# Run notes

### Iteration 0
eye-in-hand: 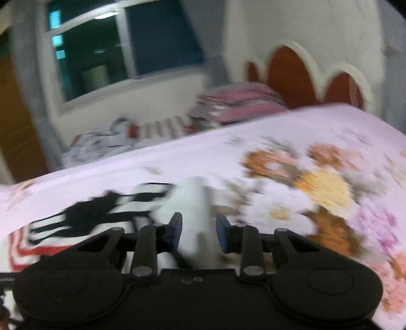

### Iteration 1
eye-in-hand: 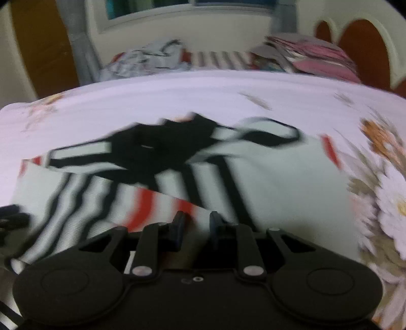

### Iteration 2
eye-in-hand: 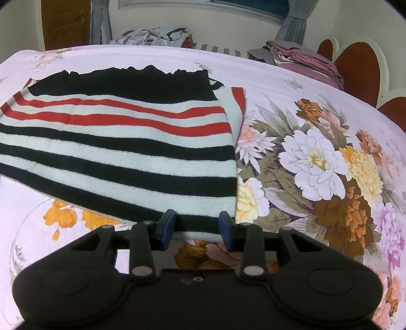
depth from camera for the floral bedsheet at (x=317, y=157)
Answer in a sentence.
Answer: The depth is 9.3 inches.
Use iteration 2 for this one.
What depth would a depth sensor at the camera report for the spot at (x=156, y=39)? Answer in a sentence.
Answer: It's roughly 43.5 inches from the lens.
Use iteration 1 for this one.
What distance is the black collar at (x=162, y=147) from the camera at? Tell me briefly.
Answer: Depth: 9.0 inches.
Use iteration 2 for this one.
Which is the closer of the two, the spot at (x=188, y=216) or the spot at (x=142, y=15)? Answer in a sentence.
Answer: The nearer one is the spot at (x=188, y=216).
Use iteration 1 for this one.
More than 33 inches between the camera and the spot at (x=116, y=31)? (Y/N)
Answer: Y.
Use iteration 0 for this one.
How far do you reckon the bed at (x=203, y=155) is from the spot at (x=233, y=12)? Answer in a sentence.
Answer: I'd say 75.7 inches.
